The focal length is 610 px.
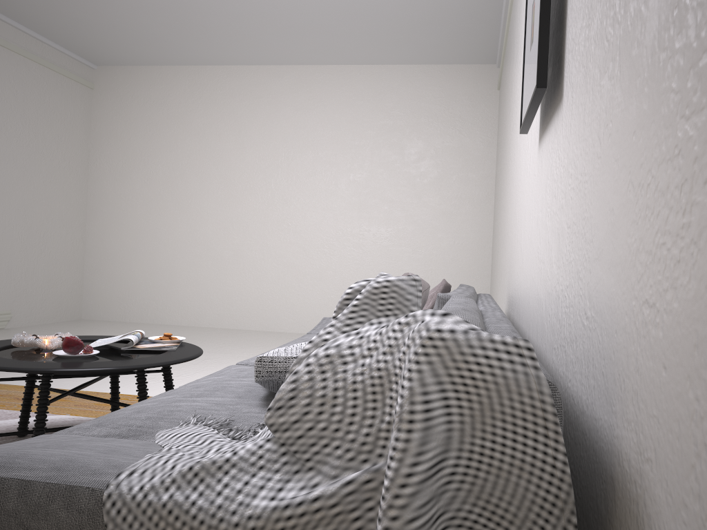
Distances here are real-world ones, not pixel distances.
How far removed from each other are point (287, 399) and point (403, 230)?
6.20 m

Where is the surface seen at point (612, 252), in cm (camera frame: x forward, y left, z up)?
(96, -37, 2)

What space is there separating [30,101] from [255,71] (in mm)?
2487

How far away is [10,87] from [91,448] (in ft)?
21.7

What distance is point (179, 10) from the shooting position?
5.86 metres

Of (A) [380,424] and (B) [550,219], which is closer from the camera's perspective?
(A) [380,424]

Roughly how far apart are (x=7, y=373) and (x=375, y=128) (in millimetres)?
4577

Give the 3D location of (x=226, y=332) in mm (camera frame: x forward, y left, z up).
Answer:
(7014, 1733, -772)

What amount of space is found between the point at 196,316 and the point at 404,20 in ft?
13.8

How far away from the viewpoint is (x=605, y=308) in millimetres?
993

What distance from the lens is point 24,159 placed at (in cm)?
664

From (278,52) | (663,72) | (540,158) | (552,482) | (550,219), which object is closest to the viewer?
(663,72)

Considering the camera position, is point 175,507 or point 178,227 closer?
point 175,507

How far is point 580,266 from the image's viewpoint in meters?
1.24

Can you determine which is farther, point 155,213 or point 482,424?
point 155,213

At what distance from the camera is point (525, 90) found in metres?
2.09

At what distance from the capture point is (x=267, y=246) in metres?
7.39

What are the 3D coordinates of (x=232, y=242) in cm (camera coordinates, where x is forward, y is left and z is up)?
(745, 178, 28)

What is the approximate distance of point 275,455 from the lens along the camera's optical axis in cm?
97

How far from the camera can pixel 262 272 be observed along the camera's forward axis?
7395 mm

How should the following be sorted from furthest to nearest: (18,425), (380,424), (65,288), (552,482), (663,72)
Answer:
(65,288) → (18,425) → (380,424) → (552,482) → (663,72)

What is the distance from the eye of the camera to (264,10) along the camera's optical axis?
577cm

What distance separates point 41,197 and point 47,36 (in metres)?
1.77
